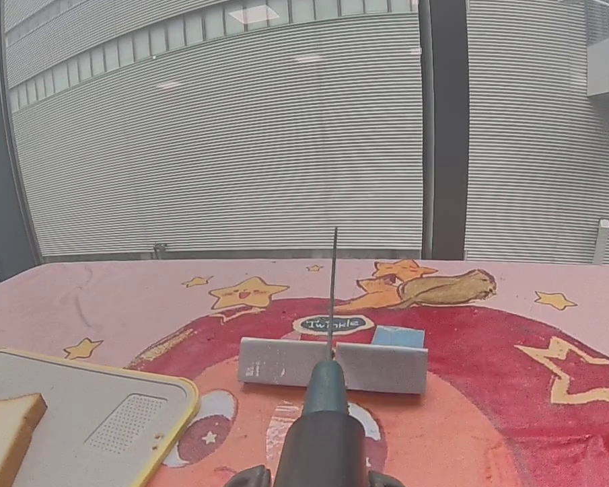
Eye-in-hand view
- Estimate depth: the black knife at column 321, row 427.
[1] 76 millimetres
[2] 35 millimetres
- 1
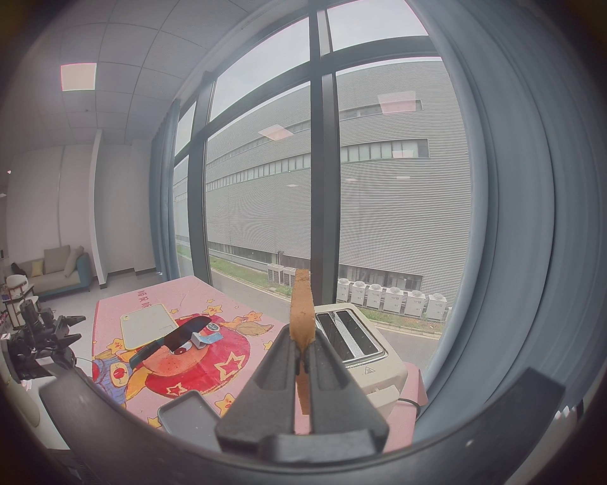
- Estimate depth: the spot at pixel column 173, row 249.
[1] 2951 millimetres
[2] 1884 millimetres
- 2
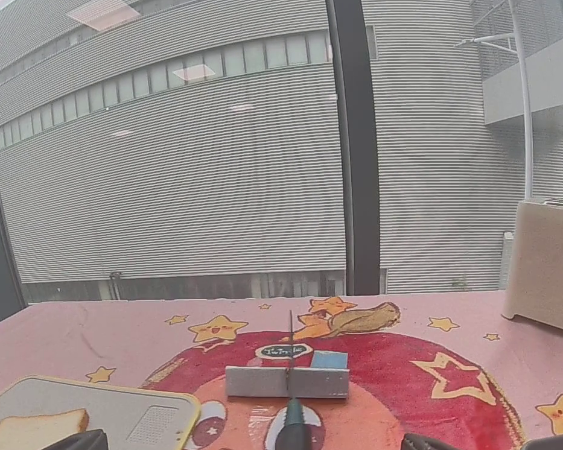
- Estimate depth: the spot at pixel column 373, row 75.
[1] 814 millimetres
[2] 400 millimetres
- 1
